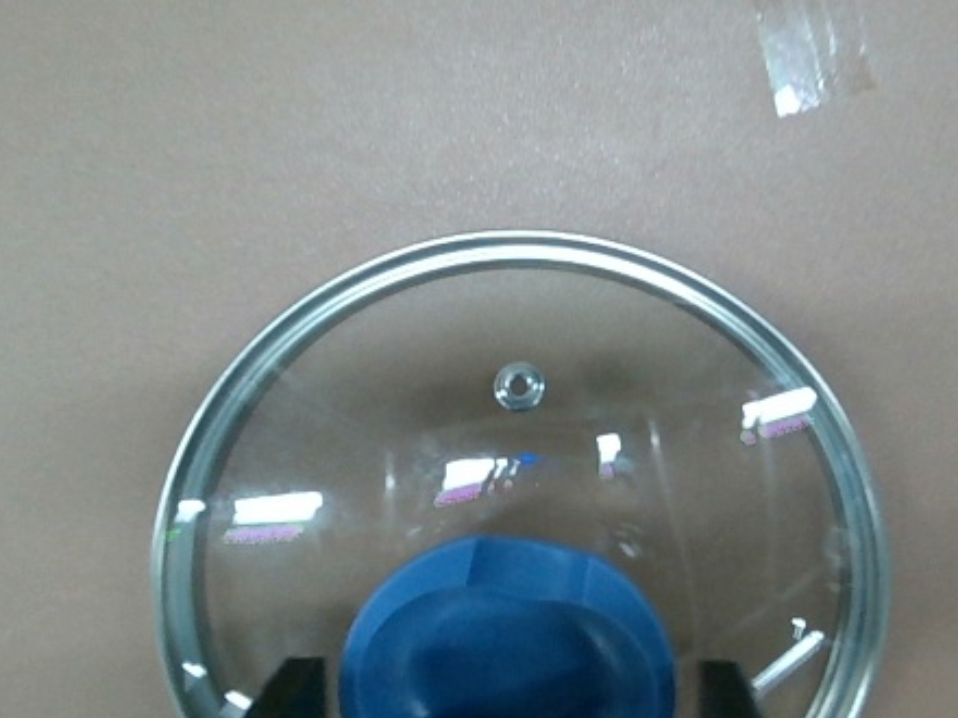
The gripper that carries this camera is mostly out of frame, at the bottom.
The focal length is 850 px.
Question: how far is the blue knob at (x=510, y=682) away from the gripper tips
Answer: 0.1 in

